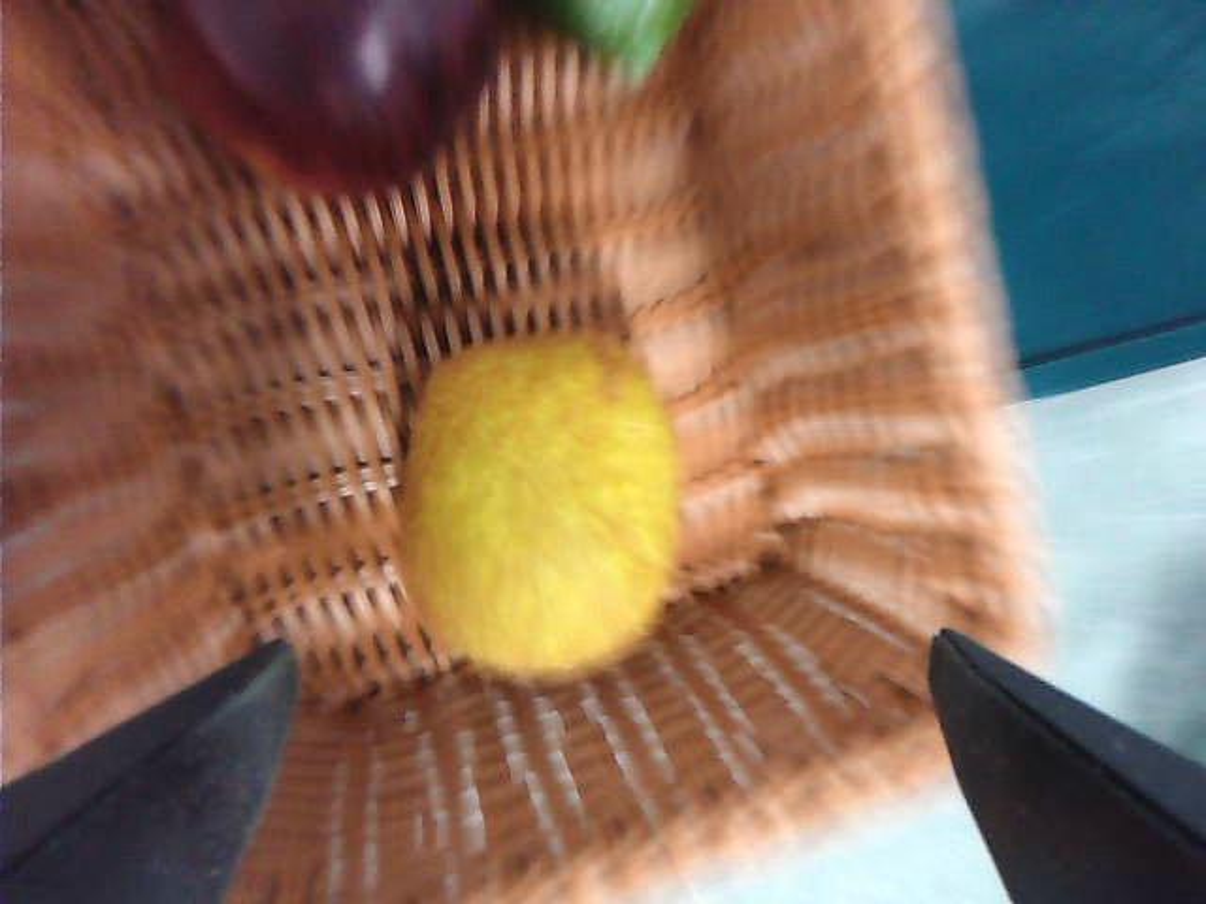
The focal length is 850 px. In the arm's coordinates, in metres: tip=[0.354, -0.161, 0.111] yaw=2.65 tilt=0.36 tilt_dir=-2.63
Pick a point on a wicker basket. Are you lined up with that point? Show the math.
Wicker basket: pixel (223, 339)
Where the gripper would land: (587, 607)
Offset right in the picture ≈ -0.070 m
Offset up in the picture ≈ 0.051 m
Picture right, in the arm's axes = (cos(yaw), sin(yaw)) = (cos(2.65), sin(2.65)) = (-0.882, 0.472)
Picture up, in the arm's axes = (-sin(yaw), cos(yaw)) = (-0.472, -0.882)
Move = offset right × picture right + offset up × picture up = -0.070 × (-0.882, 0.472) + 0.051 × (-0.472, -0.882) = (0.038, -0.078) m
New position = tip + move = (0.354, -0.161) + (0.038, -0.078) = (0.392, -0.239) m
Distance to move = √(0.038² + (-0.078)²) = 0.087 m
Lined up (within 0.02 m)? 0.087 ≥ 0.02, so no
